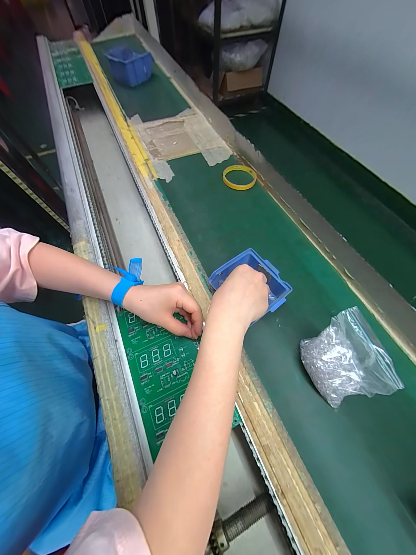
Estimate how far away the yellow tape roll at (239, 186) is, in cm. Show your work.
Opposite edges: (222, 177), (256, 177)
True size ≈ 8.8 cm
Size in the image = 256 − 222 = 34 px
Focal length ≈ 190 px
Distance from the camera = focal length × true size ÷ size in the image = 190 × 8.8 ÷ 34 = 49.2 cm
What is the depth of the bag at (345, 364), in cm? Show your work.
Opposite edges: (339, 312), (391, 394)
True size ≈ 13.7 cm
Size in the image = √((391 − 339)² + (394 − 312)²) = 97 px
Distance from the camera = focal length × true size ÷ size in the image = 190 × 13.7 ÷ 97 = 26.8 cm
